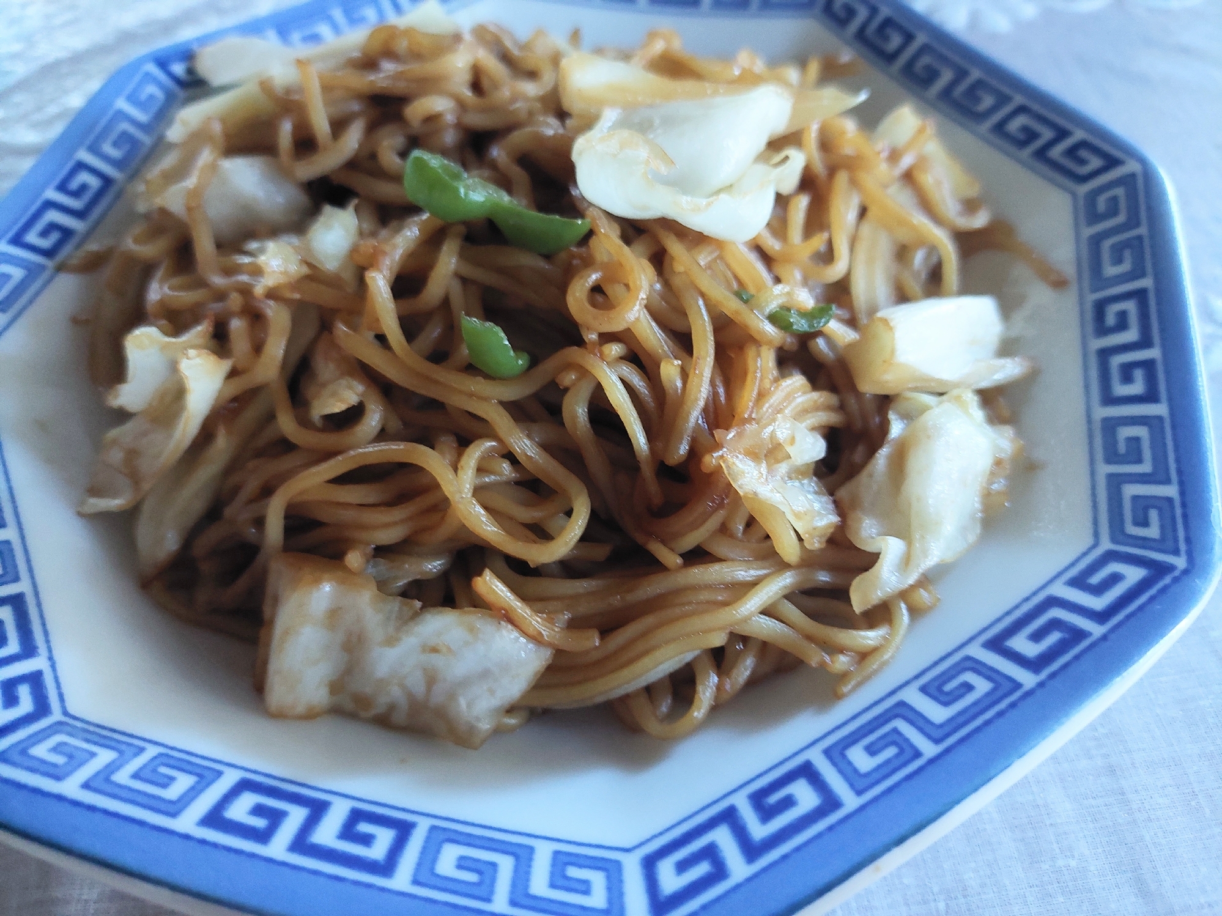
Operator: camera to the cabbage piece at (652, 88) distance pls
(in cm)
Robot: That's 20.8cm.
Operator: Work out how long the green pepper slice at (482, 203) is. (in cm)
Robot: I'd say 3.5cm.
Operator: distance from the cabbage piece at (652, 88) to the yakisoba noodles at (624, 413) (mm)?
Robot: Roughly 74mm.
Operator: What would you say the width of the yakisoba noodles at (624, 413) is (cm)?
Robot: Around 17.5cm across.
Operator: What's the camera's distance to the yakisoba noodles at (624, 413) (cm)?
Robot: Roughly 18.0cm.
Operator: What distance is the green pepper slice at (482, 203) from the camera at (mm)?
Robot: Somewhere near 187mm.
